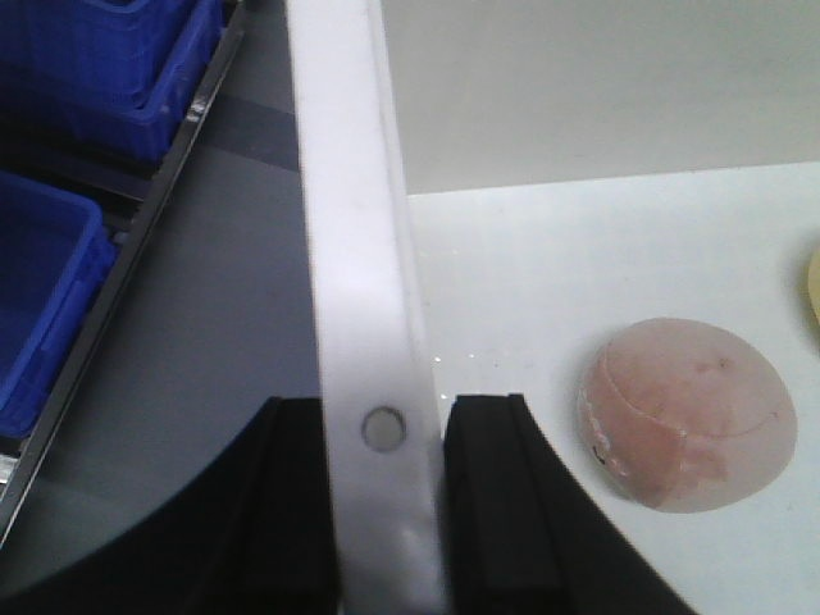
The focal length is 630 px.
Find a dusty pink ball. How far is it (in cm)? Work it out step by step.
Position in the image: (687, 419)
Edges: (615, 480), (756, 350)
Span in pixels = sqrt((756 - 615)^2 + (480 - 350)^2) = 192 px
Real span ≈ 8.0 cm
Depth = focal length * real span / span in pixels = 630 * 8.0 / 192 = 26.2 cm
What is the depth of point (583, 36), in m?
0.247
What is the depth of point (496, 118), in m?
0.287
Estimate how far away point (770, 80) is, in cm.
28.3
